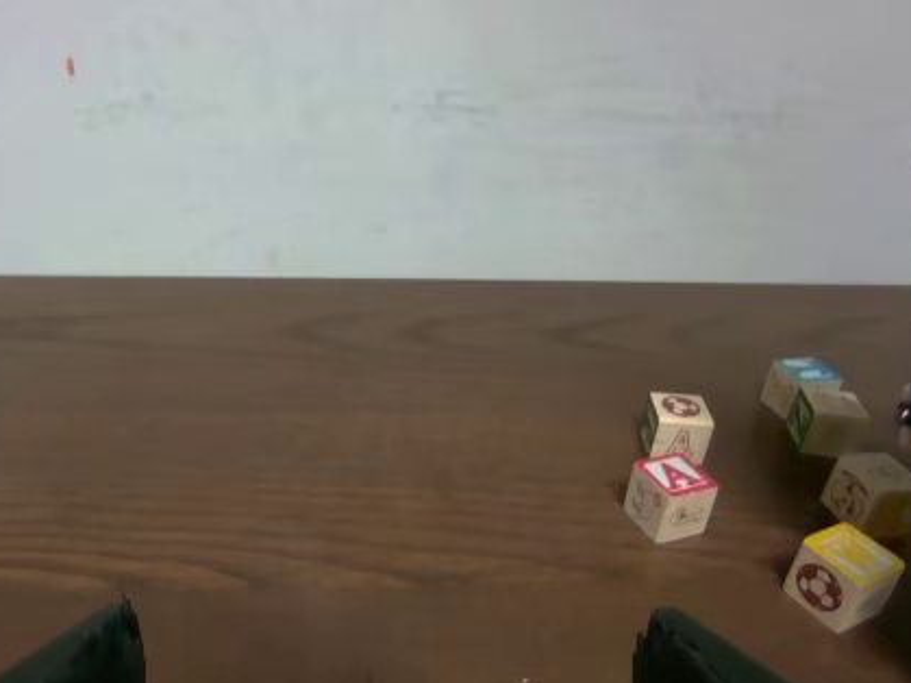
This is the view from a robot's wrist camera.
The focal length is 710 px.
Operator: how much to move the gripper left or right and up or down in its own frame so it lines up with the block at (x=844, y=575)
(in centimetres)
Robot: 19.0 cm to the right, then 12.4 cm down.
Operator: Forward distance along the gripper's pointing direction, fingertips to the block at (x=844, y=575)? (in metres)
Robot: About 0.159 m.
